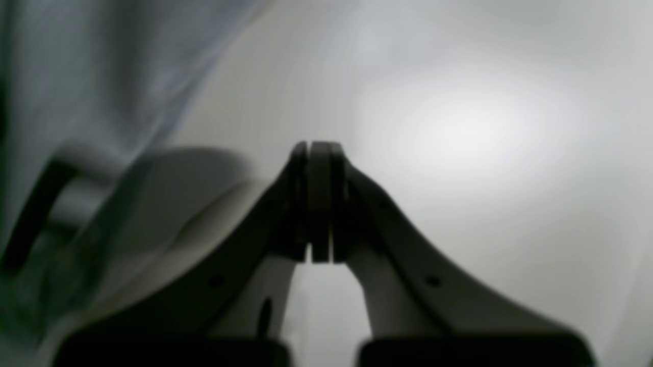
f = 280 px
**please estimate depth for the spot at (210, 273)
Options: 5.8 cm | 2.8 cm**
5.8 cm

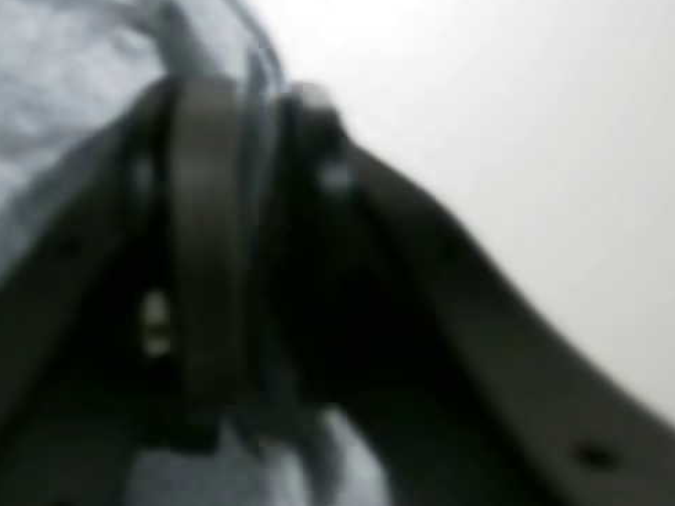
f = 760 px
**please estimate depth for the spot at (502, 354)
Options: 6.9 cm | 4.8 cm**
6.9 cm

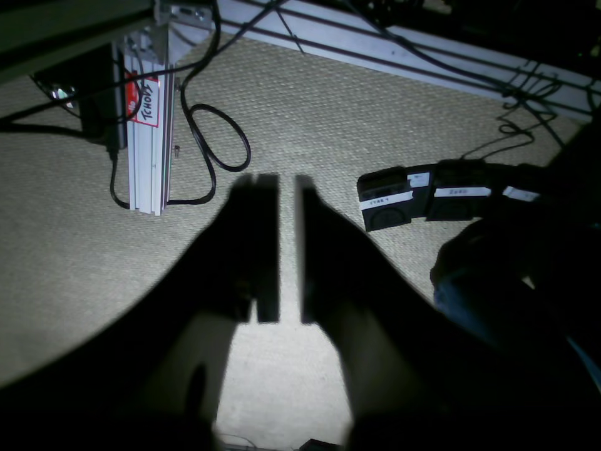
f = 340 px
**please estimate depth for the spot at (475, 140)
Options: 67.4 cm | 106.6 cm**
67.4 cm

